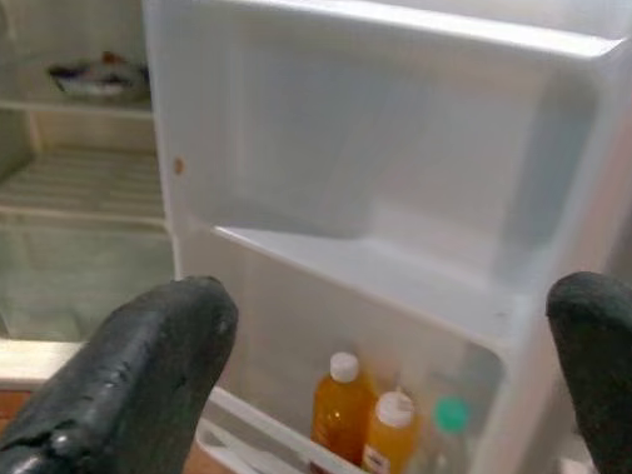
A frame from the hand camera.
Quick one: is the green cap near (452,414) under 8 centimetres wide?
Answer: Yep
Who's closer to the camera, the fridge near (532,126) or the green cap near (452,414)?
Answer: The fridge is closer.
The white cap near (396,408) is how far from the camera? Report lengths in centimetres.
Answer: Depth: 51.8 centimetres.
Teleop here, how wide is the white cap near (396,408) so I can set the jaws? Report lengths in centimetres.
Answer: I'd estimate 3.9 centimetres.
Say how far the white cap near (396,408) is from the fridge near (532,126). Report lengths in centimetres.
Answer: Best guess: 31.7 centimetres.
